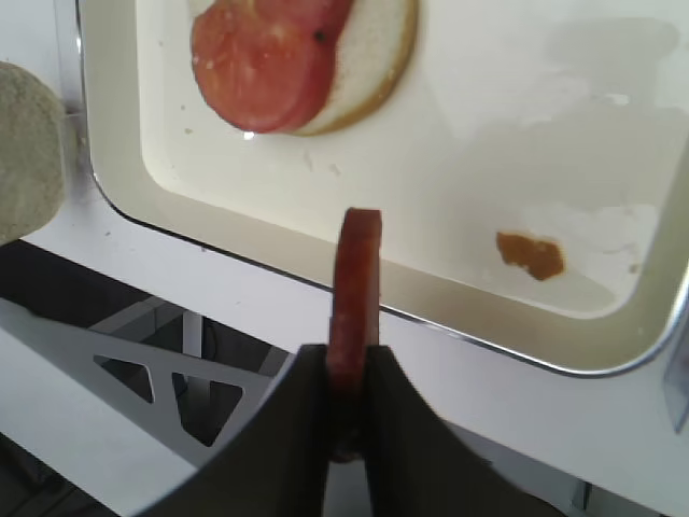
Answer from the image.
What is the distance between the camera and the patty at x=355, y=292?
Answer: Maybe 0.103 metres.
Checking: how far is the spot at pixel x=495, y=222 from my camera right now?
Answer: 0.202 metres from the camera.
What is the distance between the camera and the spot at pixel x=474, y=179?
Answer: Its depth is about 0.200 metres.
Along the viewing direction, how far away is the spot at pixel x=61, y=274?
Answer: It's roughly 1.279 metres from the lens.
